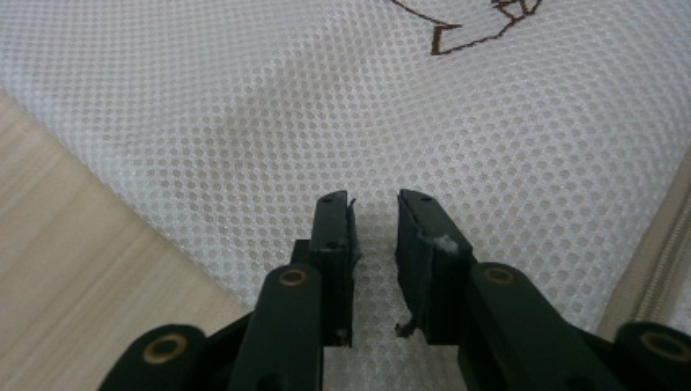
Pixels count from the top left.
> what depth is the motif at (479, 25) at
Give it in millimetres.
About 151 millimetres.
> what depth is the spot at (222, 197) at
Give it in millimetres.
About 131 millimetres.
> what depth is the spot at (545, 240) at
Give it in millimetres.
About 102 millimetres.
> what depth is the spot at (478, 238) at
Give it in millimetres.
About 100 millimetres.
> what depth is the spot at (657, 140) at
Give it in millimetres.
About 122 millimetres.
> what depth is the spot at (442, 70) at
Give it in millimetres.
About 148 millimetres.
